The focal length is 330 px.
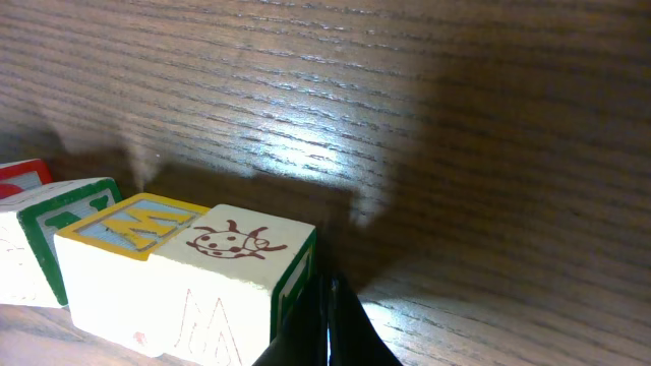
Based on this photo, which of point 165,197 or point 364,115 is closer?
point 364,115

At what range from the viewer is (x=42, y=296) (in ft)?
0.31

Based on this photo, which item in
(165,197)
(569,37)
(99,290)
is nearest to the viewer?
(569,37)

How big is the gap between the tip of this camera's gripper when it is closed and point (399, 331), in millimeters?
24

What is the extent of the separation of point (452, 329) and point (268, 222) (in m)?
0.06

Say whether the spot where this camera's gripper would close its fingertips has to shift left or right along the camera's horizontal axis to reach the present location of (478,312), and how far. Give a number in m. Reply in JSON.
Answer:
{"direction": "right", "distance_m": 0.041}

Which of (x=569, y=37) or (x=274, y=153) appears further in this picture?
(x=274, y=153)

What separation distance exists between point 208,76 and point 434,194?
66 millimetres

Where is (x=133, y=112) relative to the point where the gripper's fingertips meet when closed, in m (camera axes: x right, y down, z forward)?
(-0.056, -0.056, 0.003)

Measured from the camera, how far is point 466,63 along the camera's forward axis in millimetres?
69

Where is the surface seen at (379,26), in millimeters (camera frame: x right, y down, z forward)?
(12, -34, 71)

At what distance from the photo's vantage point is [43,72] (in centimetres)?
10.3

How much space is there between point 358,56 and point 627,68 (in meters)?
0.05

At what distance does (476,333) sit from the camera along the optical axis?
0.09 meters

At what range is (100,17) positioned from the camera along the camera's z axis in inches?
3.58

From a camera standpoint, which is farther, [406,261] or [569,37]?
[406,261]

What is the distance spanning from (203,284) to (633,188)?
9.3 centimetres

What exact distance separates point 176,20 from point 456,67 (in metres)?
0.07

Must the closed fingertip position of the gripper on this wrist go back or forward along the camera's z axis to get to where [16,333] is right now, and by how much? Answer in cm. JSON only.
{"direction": "forward", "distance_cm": 6.9}

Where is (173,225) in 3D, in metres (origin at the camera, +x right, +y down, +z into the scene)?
(-0.041, 0.012, 0.090)

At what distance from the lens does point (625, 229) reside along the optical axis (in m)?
0.07

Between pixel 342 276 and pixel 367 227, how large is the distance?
16 mm

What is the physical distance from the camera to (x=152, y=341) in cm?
8.4

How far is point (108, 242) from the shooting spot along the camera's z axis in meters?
0.08

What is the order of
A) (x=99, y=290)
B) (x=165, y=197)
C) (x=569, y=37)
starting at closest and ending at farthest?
(x=569, y=37), (x=99, y=290), (x=165, y=197)

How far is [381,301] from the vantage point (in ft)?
0.31

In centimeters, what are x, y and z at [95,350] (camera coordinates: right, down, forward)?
(-10.3, 7.6, 14.8)
